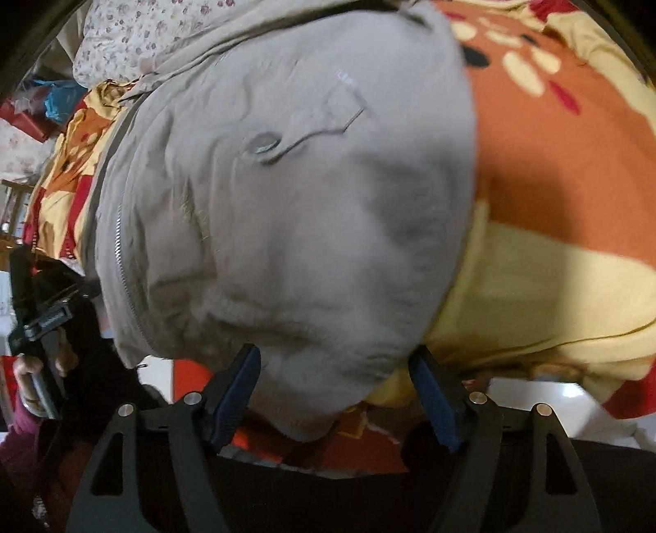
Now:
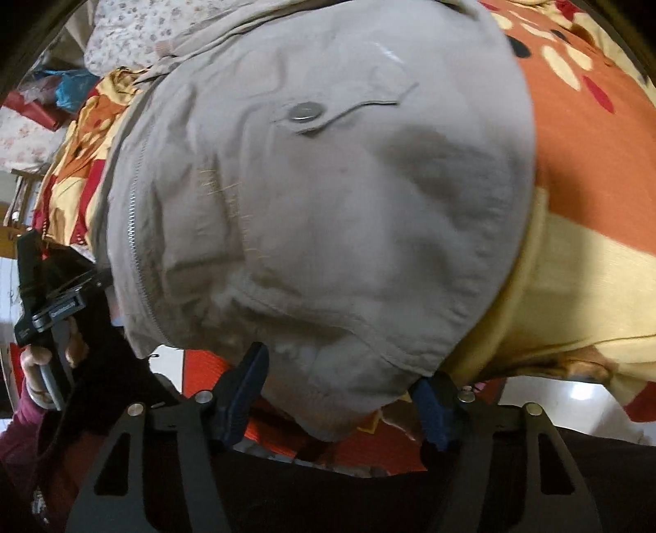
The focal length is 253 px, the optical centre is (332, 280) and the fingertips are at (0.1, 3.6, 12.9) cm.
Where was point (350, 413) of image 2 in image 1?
[318, 416]
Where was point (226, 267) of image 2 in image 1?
[201, 283]
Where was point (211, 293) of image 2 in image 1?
[190, 307]
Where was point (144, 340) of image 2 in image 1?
[132, 351]
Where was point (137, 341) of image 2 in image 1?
[125, 352]
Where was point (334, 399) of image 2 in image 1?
[303, 403]
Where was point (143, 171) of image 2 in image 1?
[127, 194]
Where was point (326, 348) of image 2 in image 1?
[293, 356]
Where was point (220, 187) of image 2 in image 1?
[194, 211]
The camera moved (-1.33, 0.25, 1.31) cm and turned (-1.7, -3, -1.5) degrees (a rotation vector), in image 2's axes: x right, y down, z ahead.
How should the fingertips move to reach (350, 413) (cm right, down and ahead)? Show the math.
Same point in image 1: (318, 416)
Lens distortion: too large to triangulate
Depth by eye ≈ 11.9 cm
Right of the camera ≈ 0.9 cm
Down from the camera ≈ 7.0 cm
Offset = (right, down, depth) - fingertips = (0.9, 7.0, 11.9) - (0.1, 3.6, 12.9) = (0.8, 3.4, -1.0) cm
Between the fingers? no
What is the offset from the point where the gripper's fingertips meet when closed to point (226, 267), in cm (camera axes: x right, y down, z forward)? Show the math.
Same point in image 1: (201, 283)
Lens distortion: too large to triangulate
Depth by eye ≈ 12.6 cm
Right of the camera ≈ -5.7 cm
Down from the camera ≈ -0.7 cm
Offset = (right, down, depth) - fingertips = (-5.7, -0.7, 12.6) - (0.1, 3.6, 12.9) = (-5.8, -4.3, -0.3) cm
Between the fingers? no
